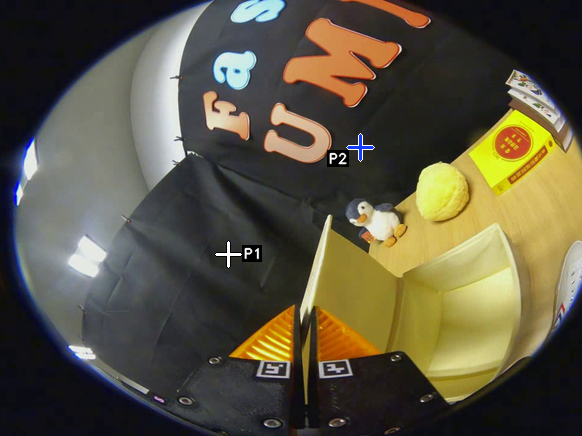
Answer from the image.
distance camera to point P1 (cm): 100.5
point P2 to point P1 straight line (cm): 87.2
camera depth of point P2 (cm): 74.7
